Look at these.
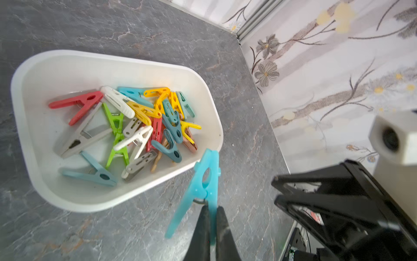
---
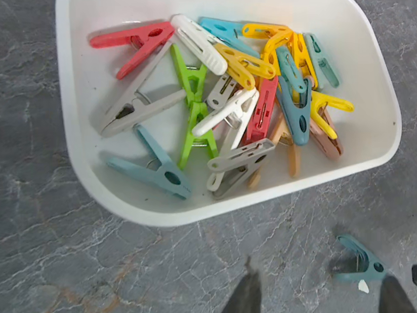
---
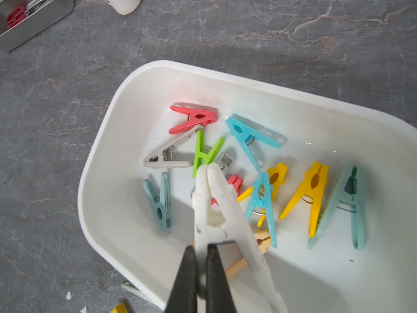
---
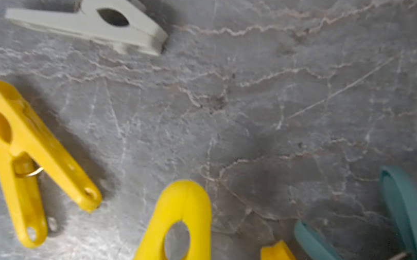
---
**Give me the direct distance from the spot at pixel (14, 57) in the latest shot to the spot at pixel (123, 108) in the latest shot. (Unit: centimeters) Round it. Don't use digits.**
five centimetres

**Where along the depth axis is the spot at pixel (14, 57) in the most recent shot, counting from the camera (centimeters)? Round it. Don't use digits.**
thirteen centimetres

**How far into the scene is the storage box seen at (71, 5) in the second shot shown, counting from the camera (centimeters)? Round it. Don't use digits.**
twenty-one centimetres

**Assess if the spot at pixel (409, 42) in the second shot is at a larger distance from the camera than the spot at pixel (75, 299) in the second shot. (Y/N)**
Y

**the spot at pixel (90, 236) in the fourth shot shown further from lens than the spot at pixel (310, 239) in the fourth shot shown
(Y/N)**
Y

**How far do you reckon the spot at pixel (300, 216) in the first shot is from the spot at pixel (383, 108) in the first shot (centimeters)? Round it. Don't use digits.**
fifty-six centimetres

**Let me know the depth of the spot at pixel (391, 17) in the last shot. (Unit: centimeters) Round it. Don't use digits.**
eleven centimetres

